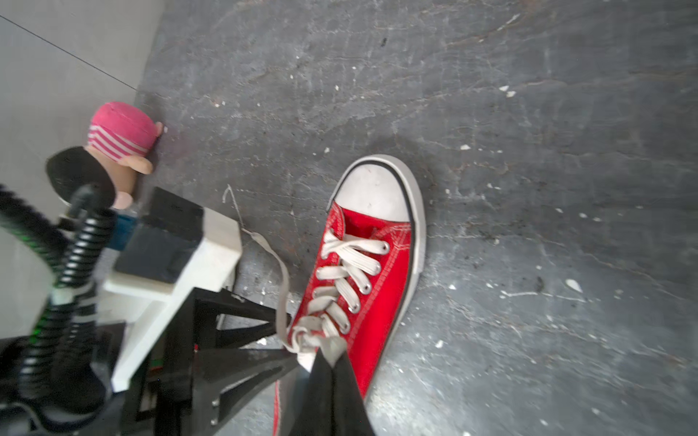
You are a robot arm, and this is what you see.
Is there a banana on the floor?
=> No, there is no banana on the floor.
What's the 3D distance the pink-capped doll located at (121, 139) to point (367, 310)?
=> Looks like 45.4 centimetres.
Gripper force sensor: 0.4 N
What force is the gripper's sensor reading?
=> The gripper's force sensor reads 0.4 N.
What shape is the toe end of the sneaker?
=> Rounded
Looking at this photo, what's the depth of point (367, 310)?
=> It's 18.3 centimetres away.
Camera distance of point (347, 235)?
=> Around 20.0 centimetres.
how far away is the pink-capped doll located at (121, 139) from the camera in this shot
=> Estimated at 38.7 centimetres.
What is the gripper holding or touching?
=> The gripper is touching the white laces of a red shoe.
